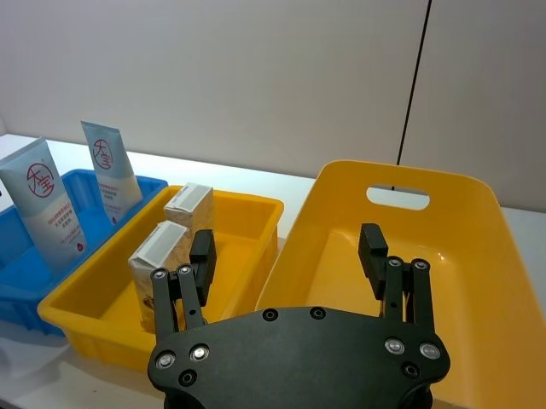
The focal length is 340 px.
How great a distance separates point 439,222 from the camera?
449mm

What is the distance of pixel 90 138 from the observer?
16.18 inches

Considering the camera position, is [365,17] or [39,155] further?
[365,17]

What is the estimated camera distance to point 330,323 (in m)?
0.116

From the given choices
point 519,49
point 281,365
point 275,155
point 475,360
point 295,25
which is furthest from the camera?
point 275,155

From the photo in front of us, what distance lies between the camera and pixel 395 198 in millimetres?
572

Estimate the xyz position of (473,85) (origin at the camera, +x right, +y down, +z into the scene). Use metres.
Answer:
(0.277, -0.165, 0.463)

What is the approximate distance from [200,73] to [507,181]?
54.1cm

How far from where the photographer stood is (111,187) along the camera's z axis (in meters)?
0.430

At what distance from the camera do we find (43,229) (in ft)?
1.207

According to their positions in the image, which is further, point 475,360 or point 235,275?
point 235,275

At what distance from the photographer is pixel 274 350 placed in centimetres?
10.8

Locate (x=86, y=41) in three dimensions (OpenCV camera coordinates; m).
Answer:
(-0.362, -0.313, 0.639)

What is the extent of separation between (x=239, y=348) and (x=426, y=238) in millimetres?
422

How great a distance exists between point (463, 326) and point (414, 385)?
0.330m

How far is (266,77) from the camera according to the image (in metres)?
0.565

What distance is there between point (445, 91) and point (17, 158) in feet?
1.765

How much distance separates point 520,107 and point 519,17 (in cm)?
11.4

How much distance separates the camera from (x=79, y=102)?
0.728 m

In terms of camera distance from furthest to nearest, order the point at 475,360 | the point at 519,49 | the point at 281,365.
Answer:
the point at 519,49, the point at 475,360, the point at 281,365

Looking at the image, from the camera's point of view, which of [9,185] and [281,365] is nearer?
[281,365]

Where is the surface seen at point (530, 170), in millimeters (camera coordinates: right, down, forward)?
(382, -49, 496)

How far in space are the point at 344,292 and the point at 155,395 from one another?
23.4cm
